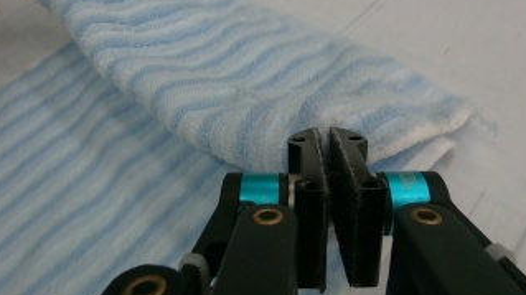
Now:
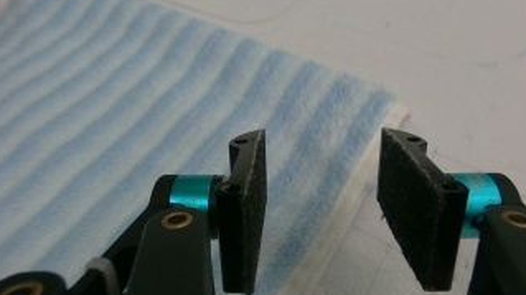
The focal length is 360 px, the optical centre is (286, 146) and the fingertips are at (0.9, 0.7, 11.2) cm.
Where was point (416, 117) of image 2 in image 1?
[464, 155]
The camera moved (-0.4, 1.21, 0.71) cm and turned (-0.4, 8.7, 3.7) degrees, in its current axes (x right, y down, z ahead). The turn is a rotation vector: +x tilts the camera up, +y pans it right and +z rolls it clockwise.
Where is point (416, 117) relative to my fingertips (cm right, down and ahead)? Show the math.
Same point in image 1: (464, 155)
Lens distortion: small
With the camera's turn undone = (464, 155) rotated by (0.4, -8.7, -3.7) degrees = (400, 143)
Disparity in y = 143 - 117 = 26 px
Pixels from centre = 143 - 146 = -3 px
Depth = (focal length · move down - pixels from centre · move ahead) / disparity = (360 · 1.21 - (-3) · 0.71) / 26 = (435.6 - (-2.13)) / 26 = 437.73 / 26 = 16.8 cm
Right of the camera = (x - centre x) · depth / focal length = (416 - 286) · 16.8 / 360 = 6.1 cm
Down from the camera = (y - centre y) · depth / focal length = (117 - 146) · 16.8 / 360 = -1.4 cm
From the fingertips = (right, down, depth) - fingertips = (6.1, -1.4, 16.8) - (0.9, 0.7, 11.2) = (5.2, -2.1, 5.6) cm
Between the fingers? no
